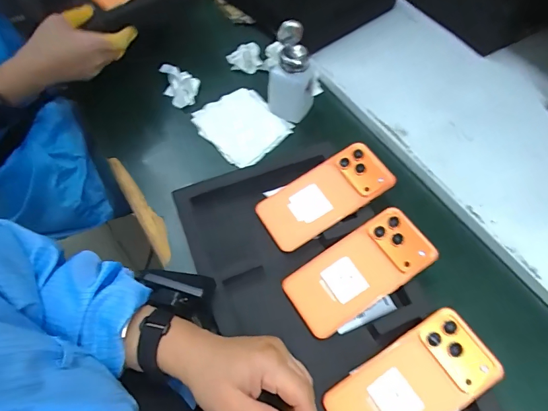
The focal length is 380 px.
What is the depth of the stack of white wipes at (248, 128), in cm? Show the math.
Opposite edges: (204, 105), (261, 160)
Real span across the view ≈ 11.6 cm
Span in the image = √((261 - 204)² + (160 - 105)²) = 79 px
Depth = focal length × real span / span in the image = 380 × 11.6 / 79 = 55.8 cm
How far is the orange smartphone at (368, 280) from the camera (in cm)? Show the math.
Opposite edges: (299, 315), (420, 231)
Real span across the view ≈ 16.3 cm
Span in the image = √((420 - 299)² + (315 - 231)²) = 147 px
Depth = focal length × real span / span in the image = 380 × 16.3 / 147 = 42.1 cm
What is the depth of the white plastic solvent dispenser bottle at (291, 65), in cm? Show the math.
Opposite edges: (295, 20), (289, 122)
Real span across the view ≈ 13.9 cm
Span in the image = √((295 - 289)² + (122 - 20)²) = 102 px
Depth = focal length × real span / span in the image = 380 × 13.9 / 102 = 51.8 cm
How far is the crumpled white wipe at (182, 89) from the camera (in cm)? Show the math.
Opposite edges: (178, 67), (178, 108)
Real span across the view ≈ 6.1 cm
Span in the image = 108 - 67 = 41 px
Depth = focal length × real span / span in the image = 380 × 6.1 / 41 = 56.5 cm
